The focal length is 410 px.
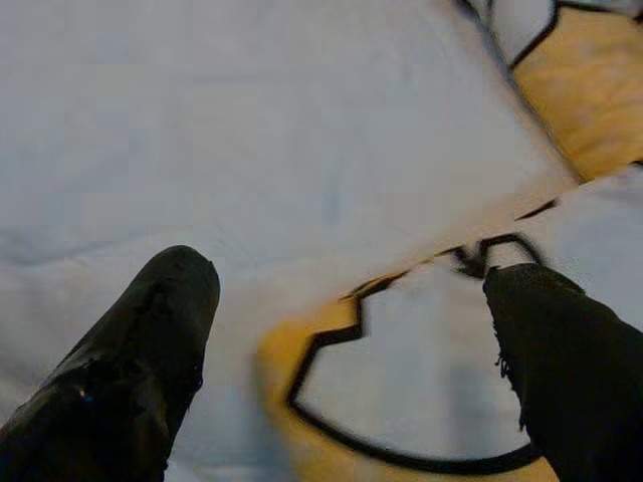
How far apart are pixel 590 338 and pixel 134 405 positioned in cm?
7.4

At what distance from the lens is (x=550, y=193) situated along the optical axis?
8.97 inches

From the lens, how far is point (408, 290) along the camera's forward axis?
0.171 m

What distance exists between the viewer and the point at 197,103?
233mm

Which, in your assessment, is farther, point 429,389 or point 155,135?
point 155,135

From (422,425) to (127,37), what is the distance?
268 mm

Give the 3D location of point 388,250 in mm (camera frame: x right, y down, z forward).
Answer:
(33, 6, 201)

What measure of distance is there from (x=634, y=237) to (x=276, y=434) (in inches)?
6.75

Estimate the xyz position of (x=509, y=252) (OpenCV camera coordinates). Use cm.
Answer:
(8.1, 0.6, 17.5)

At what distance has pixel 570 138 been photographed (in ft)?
0.762

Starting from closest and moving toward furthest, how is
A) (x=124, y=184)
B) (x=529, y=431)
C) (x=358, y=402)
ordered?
1. (x=529, y=431)
2. (x=358, y=402)
3. (x=124, y=184)

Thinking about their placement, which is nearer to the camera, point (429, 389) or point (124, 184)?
point (429, 389)

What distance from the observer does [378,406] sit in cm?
15.0

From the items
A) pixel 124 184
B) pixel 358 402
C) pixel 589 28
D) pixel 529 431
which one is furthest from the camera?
pixel 589 28

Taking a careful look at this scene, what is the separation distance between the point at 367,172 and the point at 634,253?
12.7 cm

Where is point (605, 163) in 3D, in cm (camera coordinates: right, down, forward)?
(15.0, -4.0, 21.4)

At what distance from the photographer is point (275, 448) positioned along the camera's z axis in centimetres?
16.1

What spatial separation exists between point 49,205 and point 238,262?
9.9cm

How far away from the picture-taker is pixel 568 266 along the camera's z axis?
0.172 meters

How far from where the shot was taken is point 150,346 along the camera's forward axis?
0.067m

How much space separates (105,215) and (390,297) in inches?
5.59

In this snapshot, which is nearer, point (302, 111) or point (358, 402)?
point (358, 402)

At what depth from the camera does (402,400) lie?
5.96 inches
